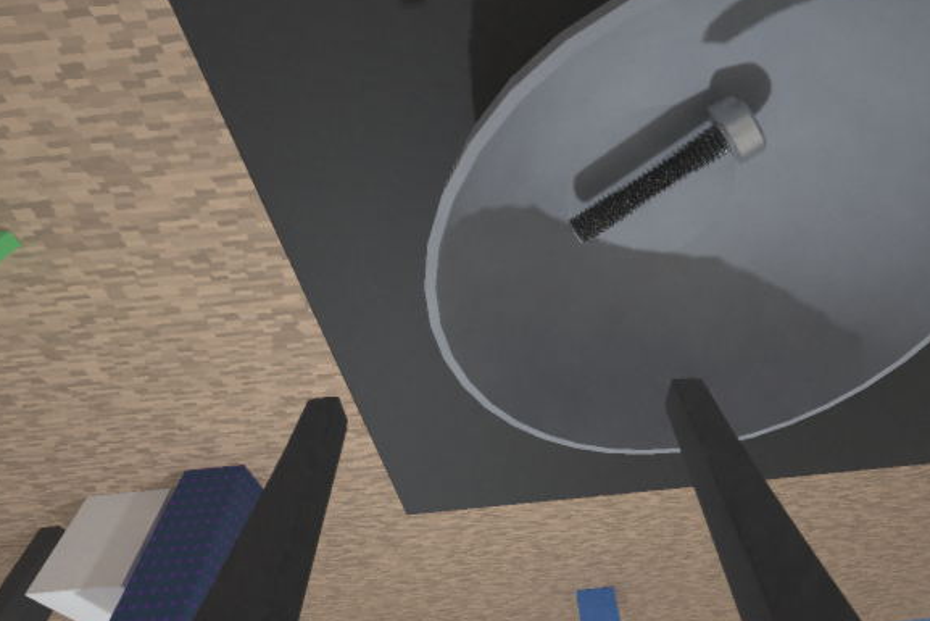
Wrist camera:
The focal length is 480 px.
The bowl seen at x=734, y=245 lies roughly 13.5 centimeters from the fingertips.
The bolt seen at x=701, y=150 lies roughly 10.7 centimeters from the fingertips.
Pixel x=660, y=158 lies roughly 11.3 centimeters from the fingertips.
